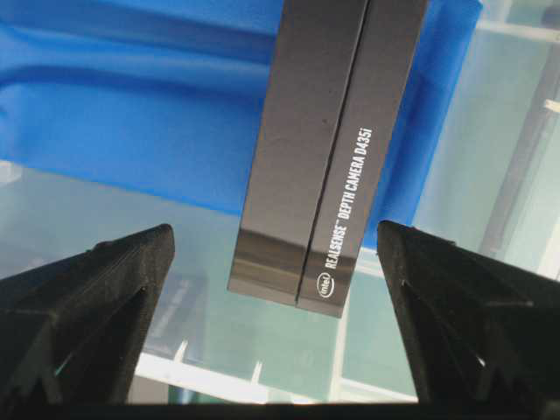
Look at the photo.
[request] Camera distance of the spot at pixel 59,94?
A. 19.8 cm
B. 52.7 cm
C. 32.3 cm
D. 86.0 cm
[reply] C. 32.3 cm
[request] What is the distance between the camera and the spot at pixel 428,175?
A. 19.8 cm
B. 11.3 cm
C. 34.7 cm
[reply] C. 34.7 cm
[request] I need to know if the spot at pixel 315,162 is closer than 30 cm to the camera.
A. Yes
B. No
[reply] A. Yes
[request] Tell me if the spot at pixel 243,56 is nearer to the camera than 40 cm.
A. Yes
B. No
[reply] A. Yes
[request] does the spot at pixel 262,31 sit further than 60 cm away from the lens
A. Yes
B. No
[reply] B. No
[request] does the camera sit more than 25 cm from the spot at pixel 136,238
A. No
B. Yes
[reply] A. No
